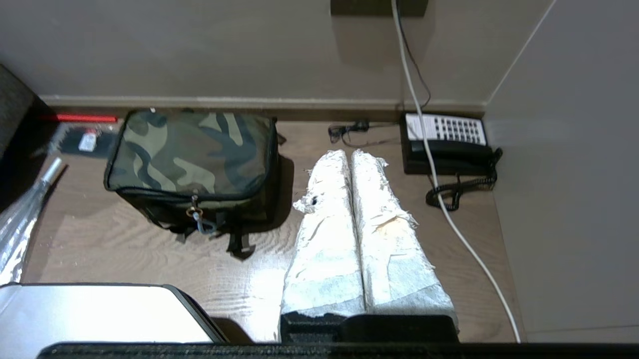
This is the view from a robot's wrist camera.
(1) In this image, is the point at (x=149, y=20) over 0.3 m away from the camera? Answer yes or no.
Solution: yes
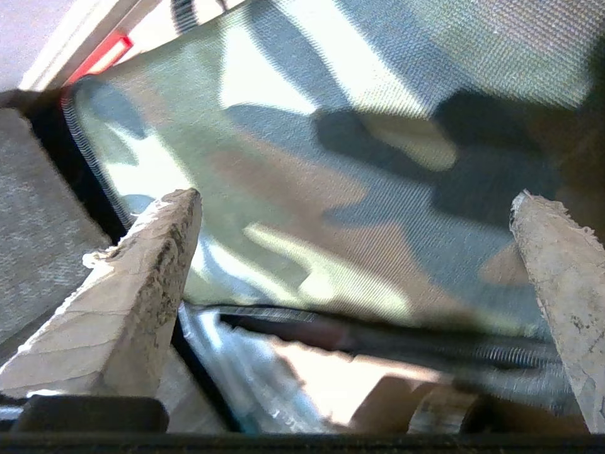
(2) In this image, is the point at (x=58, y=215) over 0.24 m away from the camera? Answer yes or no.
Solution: yes
